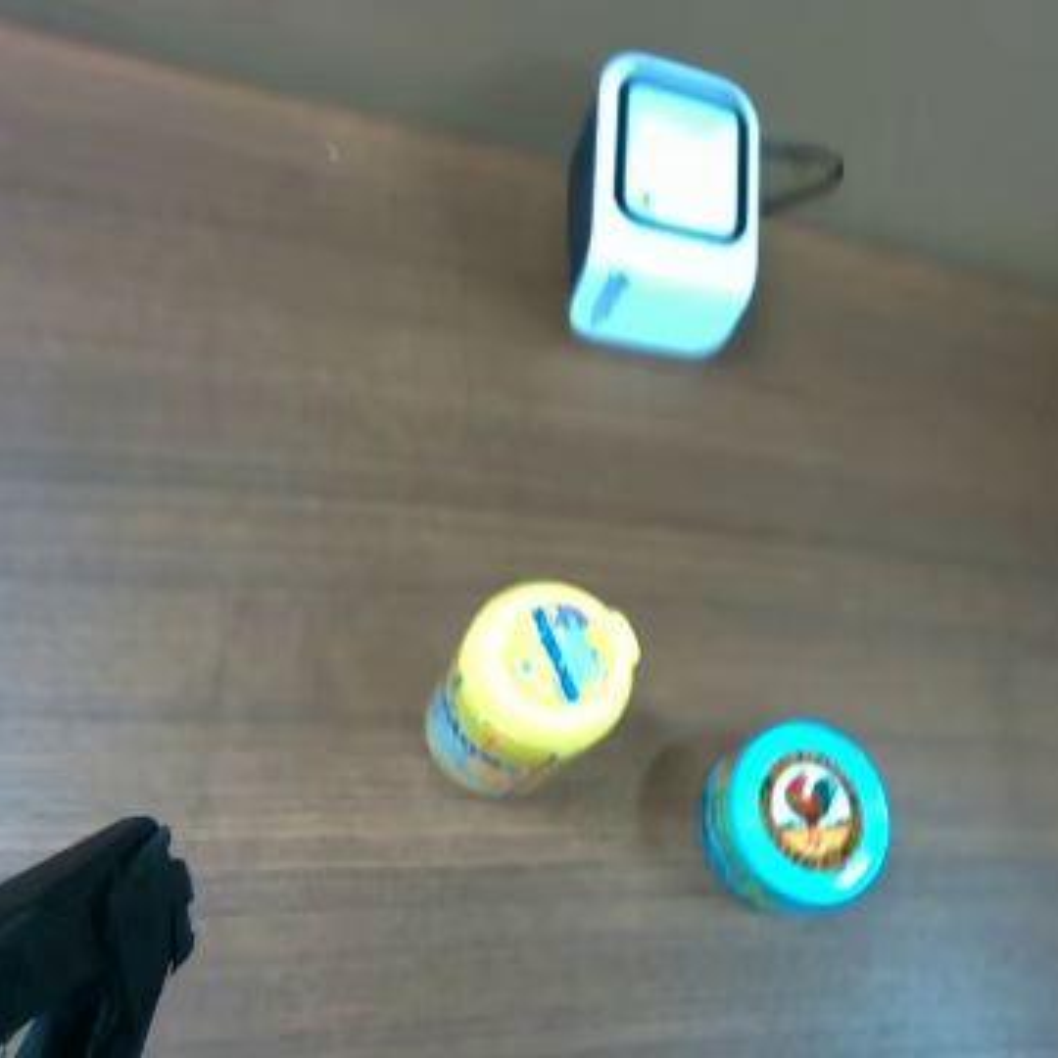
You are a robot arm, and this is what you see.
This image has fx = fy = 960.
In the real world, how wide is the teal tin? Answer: 7.9 cm.
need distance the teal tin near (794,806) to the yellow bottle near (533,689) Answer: 13.8 cm.
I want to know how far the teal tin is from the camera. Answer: 38.2 cm.
